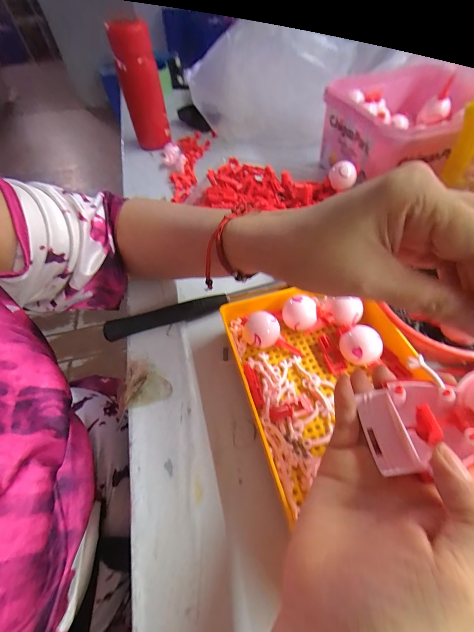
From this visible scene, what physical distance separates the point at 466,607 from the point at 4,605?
232mm

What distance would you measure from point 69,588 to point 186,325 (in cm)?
24.0

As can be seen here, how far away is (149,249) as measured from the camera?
26.2cm

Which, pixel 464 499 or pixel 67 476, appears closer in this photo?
pixel 464 499

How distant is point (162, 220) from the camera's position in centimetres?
25.3

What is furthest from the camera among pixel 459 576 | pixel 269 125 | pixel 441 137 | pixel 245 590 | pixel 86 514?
pixel 269 125

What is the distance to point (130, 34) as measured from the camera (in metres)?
0.438

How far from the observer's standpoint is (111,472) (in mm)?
286

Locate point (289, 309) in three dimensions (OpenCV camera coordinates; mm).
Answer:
(51, -7, 260)

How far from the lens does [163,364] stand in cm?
27.4

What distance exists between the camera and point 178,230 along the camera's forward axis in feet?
0.778

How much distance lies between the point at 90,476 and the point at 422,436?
0.284 meters

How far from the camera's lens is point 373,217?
4.80 inches

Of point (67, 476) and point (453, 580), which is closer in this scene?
point (453, 580)

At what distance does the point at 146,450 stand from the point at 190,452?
3.8 centimetres

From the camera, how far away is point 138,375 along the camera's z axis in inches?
10.33

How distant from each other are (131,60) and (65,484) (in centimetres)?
64.5

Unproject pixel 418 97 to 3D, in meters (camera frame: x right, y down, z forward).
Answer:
(0.292, -0.352, 0.428)

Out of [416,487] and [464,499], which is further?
[416,487]

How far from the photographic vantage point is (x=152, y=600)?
6.88 inches

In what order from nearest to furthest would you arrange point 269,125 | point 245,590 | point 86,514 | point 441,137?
point 245,590
point 86,514
point 441,137
point 269,125

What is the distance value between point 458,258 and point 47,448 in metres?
0.298

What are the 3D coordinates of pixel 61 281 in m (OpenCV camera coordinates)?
(-0.173, -0.034, 0.263)
